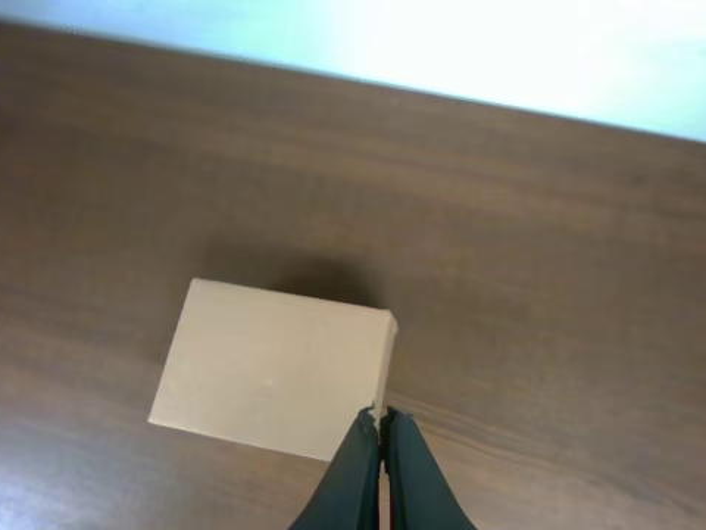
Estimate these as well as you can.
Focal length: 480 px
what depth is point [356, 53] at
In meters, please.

~0.612 meters

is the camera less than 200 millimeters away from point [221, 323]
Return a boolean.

false

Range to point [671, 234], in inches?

~20.8 inches

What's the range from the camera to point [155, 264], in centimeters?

~60.1 centimeters

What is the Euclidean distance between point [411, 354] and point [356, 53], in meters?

~0.385 meters

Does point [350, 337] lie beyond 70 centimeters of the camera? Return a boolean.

false

